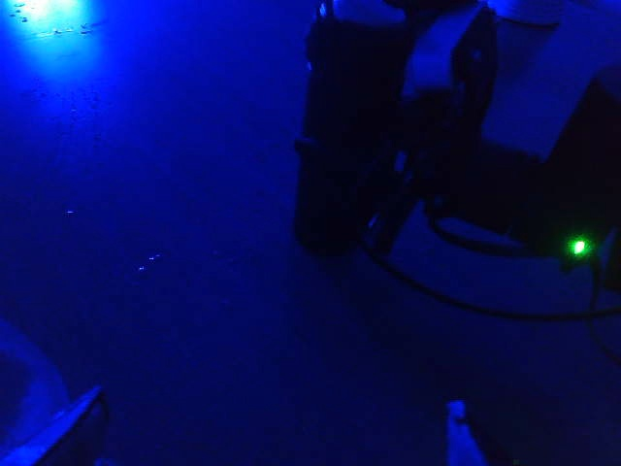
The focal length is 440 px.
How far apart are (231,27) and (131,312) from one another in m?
0.529

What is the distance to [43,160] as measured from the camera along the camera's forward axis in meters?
0.460

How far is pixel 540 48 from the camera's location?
0.754 m

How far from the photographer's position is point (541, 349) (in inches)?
14.15

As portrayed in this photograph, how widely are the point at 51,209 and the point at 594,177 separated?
43.9cm

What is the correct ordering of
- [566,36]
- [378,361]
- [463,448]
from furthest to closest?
[566,36]
[378,361]
[463,448]

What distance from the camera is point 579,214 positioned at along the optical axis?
0.270 m

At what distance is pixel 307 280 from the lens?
1.265ft

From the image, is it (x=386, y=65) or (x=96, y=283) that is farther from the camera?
(x=96, y=283)

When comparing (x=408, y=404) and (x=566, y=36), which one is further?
(x=566, y=36)

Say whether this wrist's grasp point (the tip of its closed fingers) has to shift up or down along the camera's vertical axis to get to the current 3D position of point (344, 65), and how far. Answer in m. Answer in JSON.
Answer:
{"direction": "up", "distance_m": 0.141}

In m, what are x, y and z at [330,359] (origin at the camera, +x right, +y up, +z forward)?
(0.009, -0.096, 0.337)

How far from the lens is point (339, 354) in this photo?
0.340m

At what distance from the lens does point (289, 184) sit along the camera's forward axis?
0.467 metres

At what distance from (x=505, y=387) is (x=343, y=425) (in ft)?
0.419

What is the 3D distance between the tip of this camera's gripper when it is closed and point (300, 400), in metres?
0.234

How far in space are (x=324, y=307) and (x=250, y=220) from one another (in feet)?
0.388

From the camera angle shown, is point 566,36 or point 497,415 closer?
point 497,415

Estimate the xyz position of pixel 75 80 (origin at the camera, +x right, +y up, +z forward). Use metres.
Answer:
(-0.311, 0.197, 0.566)

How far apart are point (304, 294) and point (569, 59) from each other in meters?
0.653

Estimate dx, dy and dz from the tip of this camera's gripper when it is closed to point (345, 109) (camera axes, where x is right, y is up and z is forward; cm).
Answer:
(2.7, 12.0, 19.6)

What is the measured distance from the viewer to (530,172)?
0.288 m

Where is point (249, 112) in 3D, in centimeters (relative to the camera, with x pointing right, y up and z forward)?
(-8.6, 15.3, 55.2)

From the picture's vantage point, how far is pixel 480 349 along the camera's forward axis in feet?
1.166

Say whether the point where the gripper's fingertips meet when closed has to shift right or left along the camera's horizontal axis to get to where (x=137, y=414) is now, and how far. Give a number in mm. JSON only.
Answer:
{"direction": "left", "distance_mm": 113}

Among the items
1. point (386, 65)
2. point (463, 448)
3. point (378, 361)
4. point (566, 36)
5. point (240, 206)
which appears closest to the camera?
point (463, 448)

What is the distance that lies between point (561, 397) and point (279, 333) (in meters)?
0.218
